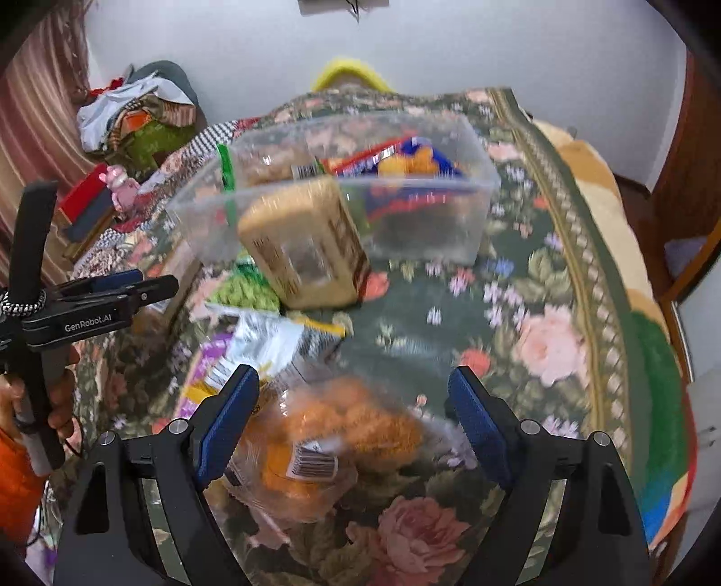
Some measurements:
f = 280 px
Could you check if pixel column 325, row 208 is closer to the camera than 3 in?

no

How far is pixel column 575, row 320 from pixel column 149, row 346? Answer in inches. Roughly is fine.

approx 13 in

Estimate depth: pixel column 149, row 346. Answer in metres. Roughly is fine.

That's 0.20 m.

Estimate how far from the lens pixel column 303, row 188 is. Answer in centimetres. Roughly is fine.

About 14 cm.

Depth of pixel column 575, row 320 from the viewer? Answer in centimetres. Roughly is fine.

Maybe 14 cm.

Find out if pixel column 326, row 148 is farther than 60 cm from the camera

no

